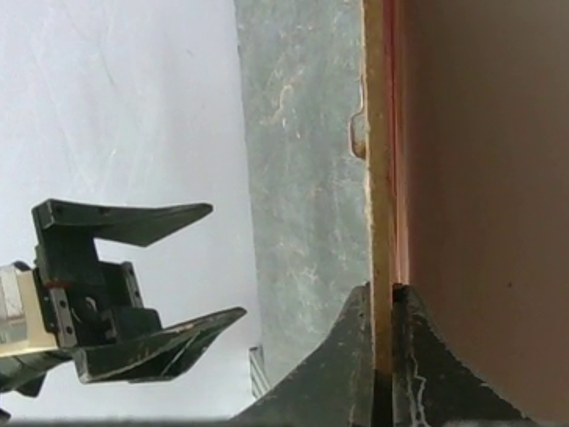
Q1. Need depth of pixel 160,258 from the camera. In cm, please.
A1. Somewhere near 96.3 cm.

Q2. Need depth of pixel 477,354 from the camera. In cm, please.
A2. Somewhere near 35.2 cm.

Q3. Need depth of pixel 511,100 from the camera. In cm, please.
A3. Somewhere near 29.6 cm.

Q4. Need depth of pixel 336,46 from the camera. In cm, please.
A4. Somewhere near 50.1 cm.

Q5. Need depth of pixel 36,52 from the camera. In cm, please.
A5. Somewhere near 84.8 cm.

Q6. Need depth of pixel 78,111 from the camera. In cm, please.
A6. Somewhere near 87.9 cm.

